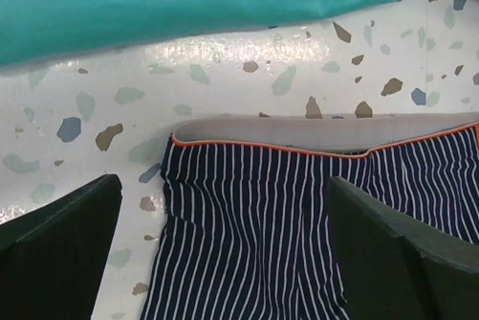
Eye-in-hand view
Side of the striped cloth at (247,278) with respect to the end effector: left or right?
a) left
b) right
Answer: b
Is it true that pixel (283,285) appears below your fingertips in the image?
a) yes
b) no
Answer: a
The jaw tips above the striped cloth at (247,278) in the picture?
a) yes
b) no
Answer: a
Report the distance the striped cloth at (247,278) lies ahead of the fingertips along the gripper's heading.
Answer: 0.8 cm
